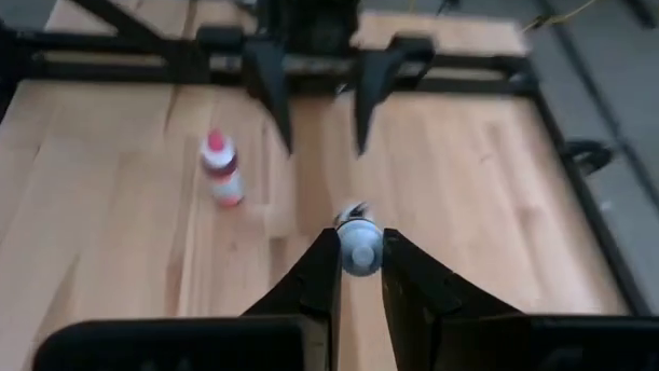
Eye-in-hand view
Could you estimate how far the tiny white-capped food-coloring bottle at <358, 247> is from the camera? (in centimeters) ~11.1 cm
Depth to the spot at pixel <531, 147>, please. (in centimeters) ~50.0 cm
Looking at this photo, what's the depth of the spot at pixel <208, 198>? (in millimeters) ~399 mm
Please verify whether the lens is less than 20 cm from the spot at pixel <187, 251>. no
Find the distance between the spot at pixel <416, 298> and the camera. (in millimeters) ~69 mm
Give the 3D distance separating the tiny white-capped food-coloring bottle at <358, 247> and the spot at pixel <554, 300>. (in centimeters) ~39.5 cm
